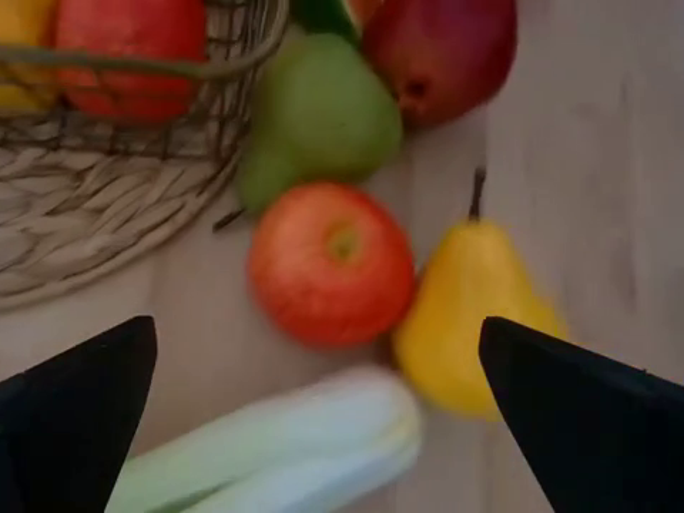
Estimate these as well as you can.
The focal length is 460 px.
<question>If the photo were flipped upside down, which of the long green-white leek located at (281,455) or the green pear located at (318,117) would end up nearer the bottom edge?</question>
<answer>the green pear</answer>
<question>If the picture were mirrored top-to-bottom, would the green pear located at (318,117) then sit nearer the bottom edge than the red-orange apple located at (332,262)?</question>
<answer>yes</answer>
